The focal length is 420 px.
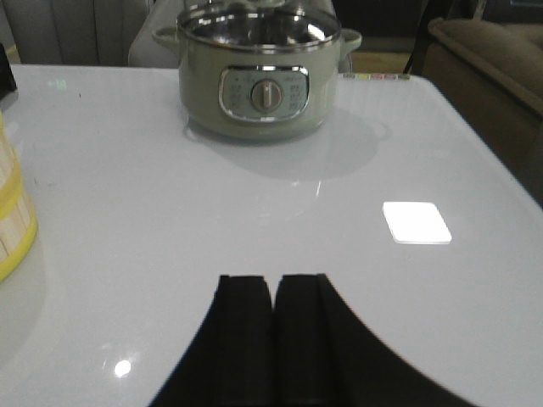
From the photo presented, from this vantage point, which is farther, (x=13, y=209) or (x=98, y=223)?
(x=98, y=223)

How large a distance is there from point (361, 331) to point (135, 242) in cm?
38.9

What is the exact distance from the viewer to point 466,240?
47.2 centimetres

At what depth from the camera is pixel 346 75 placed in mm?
862

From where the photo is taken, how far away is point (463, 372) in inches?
13.45

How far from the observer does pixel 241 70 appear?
0.54m

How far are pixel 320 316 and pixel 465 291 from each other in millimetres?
366

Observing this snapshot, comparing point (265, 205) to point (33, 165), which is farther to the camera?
point (33, 165)

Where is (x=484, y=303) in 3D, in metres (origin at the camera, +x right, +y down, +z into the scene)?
(0.206, 0.104, 0.401)

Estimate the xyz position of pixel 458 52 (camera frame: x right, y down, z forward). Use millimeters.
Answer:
(653, -484, 1448)

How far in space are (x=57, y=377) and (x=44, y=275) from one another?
11.4 cm

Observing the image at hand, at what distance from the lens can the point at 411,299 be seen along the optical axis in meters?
0.40

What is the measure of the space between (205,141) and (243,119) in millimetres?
85

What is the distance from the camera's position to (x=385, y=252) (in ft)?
1.47

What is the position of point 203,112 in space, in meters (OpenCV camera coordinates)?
(-0.093, -0.116, 0.597)

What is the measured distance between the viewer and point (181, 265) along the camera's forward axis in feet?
1.38

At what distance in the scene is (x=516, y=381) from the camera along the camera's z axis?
33.7 centimetres

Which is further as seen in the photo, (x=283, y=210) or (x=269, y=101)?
(x=269, y=101)

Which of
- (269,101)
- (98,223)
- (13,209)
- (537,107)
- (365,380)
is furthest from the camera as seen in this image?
(537,107)

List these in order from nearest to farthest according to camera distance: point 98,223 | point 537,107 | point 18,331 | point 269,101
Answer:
point 18,331 → point 98,223 → point 269,101 → point 537,107

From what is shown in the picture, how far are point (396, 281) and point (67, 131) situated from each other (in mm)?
514

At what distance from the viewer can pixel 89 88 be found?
75.5 centimetres

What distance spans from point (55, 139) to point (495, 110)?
1.16 m
